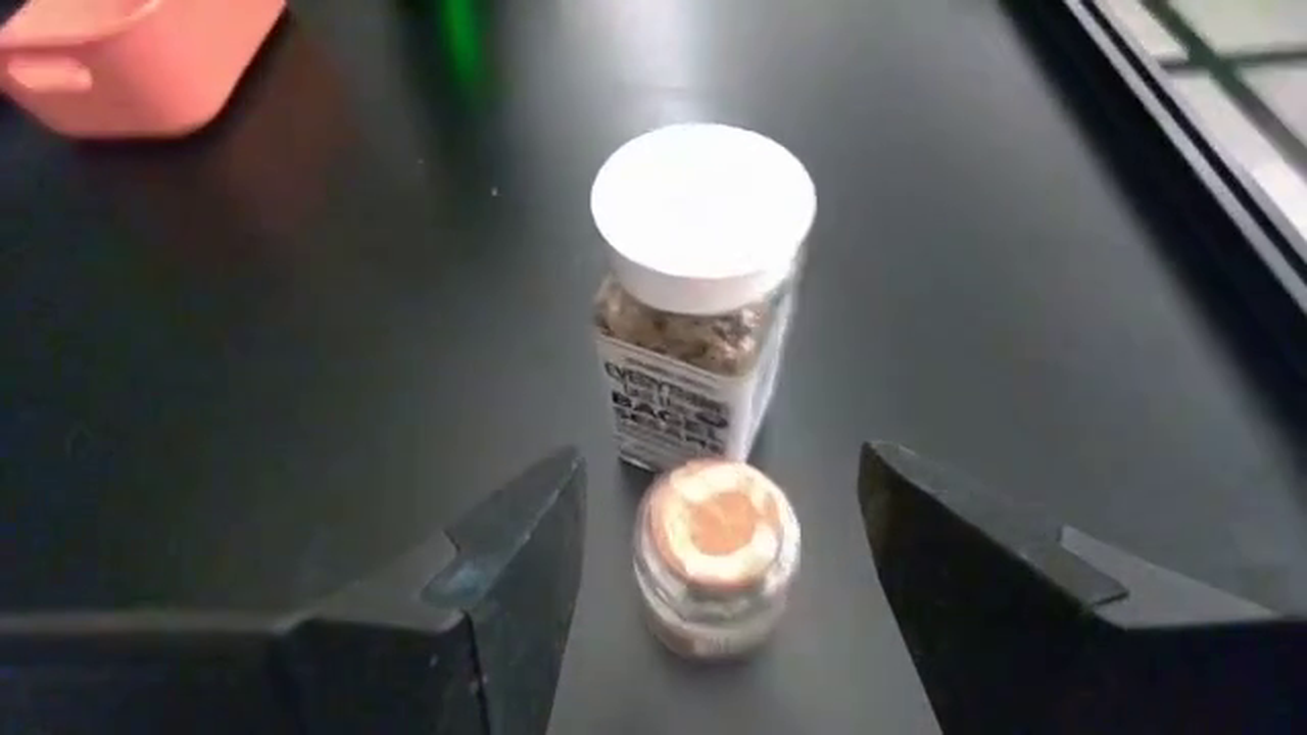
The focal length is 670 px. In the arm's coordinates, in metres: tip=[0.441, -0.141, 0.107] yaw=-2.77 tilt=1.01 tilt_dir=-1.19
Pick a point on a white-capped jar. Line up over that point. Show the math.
White-capped jar: at (705, 192)
Spot straight below the gripper: (704, 601)
Offset right in the image ≈ 0.000 m
Offset up in the image ≈ 0.066 m
Image right, in the arm's axes = (cos(yaw), sin(yaw)) = (cos(-2.77), sin(-2.77)) = (-0.932, -0.363)
Image up, in the arm's axes = (-sin(yaw), cos(yaw)) = (0.363, -0.932)
Move = offset right × image right + offset up × image up = 0.000 × (-0.932, -0.363) + 0.066 × (0.363, -0.932) = (0.024, -0.062) m
New position = tip + move = (0.441, -0.141) + (0.024, -0.062) = (0.465, -0.203) m
Distance to move = √(0.024² + (-0.062)²) = 0.066 m
Lined up already (within 0.02 m)? 0.066 ≥ 0.02, so no
